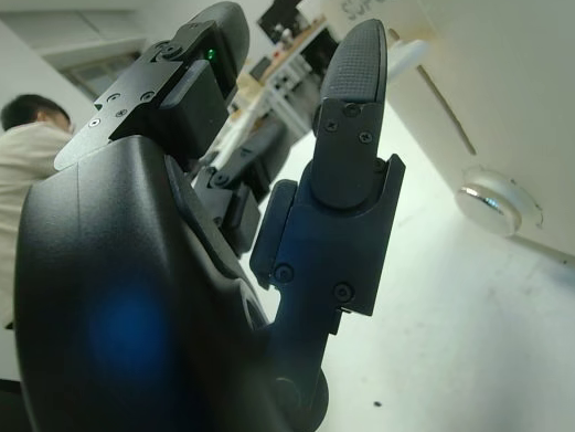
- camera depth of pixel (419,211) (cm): 22.0
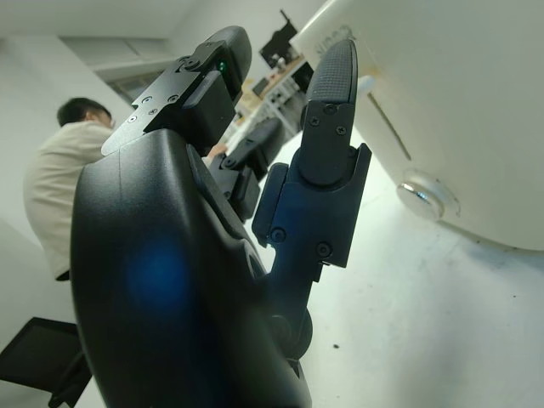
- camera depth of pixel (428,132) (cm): 10.0
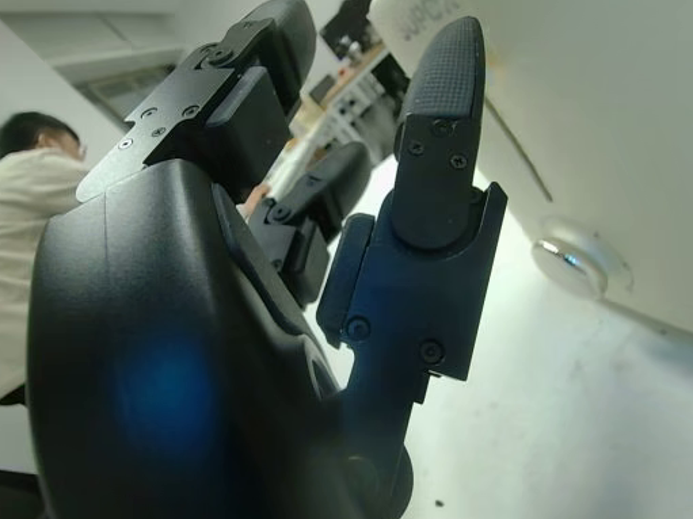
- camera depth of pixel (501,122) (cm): 11.2
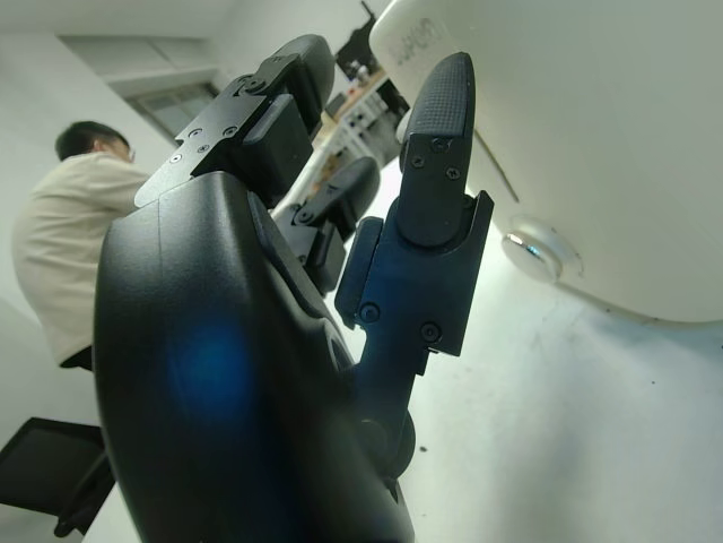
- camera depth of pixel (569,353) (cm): 13.3
